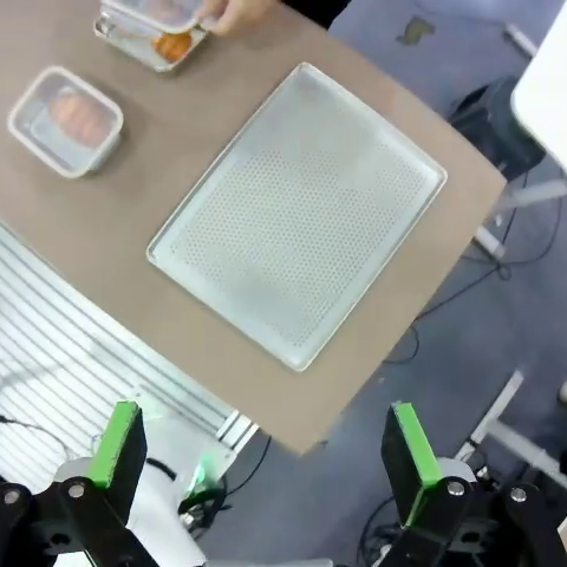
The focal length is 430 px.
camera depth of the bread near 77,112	587 millimetres.
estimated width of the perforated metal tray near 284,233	305 millimetres.
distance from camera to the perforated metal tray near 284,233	651 millimetres.
